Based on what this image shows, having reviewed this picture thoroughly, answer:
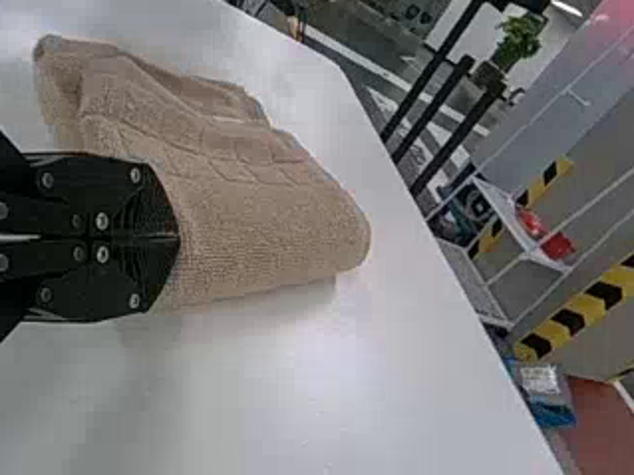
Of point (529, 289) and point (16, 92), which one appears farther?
point (529, 289)

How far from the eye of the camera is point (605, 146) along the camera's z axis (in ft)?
6.43

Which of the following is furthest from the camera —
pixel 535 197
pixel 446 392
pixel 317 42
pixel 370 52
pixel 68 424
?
pixel 370 52

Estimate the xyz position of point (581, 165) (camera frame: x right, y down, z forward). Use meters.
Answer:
(1.271, -0.345, 2.042)

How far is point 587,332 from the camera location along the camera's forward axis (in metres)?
1.96

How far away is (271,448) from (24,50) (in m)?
0.34

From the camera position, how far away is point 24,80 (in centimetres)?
30.2

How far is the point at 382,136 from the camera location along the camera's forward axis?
2162 mm

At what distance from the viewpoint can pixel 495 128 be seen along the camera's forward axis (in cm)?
252.8

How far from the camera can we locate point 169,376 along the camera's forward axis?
0.654 feet

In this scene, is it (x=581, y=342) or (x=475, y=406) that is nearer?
(x=475, y=406)

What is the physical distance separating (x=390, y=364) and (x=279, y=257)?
0.339ft

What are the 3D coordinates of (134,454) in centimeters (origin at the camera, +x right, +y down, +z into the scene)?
(-7.1, 8.4, 16.8)

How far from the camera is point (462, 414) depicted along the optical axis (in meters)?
0.28

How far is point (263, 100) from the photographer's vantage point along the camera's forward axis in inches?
19.65

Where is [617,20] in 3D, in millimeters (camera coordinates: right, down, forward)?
(1483, -1072, 2086)

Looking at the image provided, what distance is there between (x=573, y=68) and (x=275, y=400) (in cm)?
260.2

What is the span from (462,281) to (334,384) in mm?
2039

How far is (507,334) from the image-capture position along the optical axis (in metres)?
2.10

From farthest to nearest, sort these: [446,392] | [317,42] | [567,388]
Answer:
[317,42]
[567,388]
[446,392]

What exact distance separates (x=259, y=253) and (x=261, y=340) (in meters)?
0.05

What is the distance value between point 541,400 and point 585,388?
2.255 feet

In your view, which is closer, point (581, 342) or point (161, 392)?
point (161, 392)
